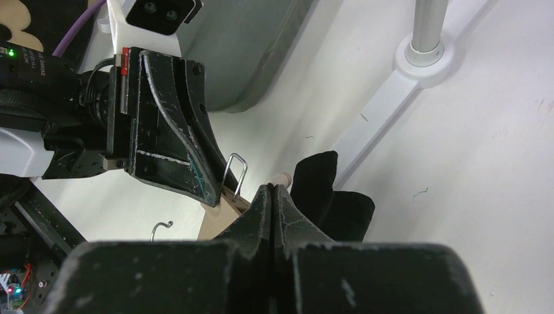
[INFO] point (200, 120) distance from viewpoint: 22.3 centimeters
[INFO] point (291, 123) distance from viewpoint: 35.7 centimeters
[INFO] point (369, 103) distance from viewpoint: 30.7 centimeters
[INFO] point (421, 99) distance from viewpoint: 30.6 centimeters
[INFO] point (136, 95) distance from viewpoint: 21.0 centimeters
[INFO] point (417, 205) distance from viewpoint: 28.9 centimeters
